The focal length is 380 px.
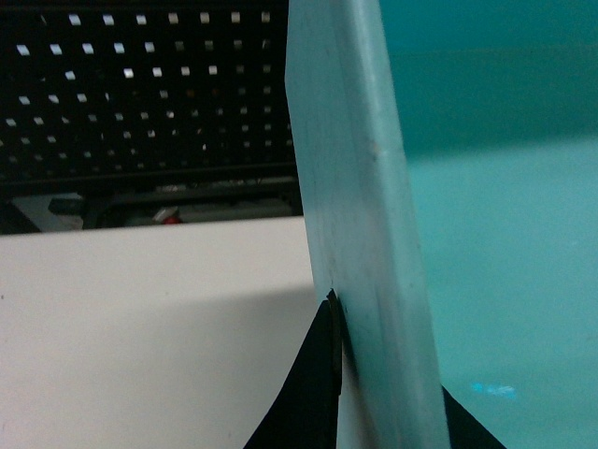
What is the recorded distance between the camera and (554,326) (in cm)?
16.4

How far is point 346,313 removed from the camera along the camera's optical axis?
92mm

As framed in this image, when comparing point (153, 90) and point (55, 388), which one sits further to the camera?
point (153, 90)

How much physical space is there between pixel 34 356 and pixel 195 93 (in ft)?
1.219

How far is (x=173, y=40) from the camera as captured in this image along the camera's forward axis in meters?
0.466

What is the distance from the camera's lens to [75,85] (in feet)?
1.768

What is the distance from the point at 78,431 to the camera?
293mm

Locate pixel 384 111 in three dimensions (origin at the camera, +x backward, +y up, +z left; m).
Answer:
(-0.054, 0.018, -0.011)

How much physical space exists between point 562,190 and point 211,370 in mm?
282

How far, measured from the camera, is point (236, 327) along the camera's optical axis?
0.339 meters

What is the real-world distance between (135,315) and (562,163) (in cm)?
33.8

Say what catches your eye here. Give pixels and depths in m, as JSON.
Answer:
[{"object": "blue box", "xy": [364, 215], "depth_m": 0.065}]

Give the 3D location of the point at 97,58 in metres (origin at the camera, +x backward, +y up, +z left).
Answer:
(-0.478, 0.224, 0.267)

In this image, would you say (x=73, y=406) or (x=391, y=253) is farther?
(x=73, y=406)

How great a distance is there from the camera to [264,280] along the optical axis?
370mm

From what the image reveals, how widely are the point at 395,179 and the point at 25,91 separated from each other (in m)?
0.659

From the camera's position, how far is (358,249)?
74mm

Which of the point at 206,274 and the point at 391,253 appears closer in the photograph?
the point at 391,253
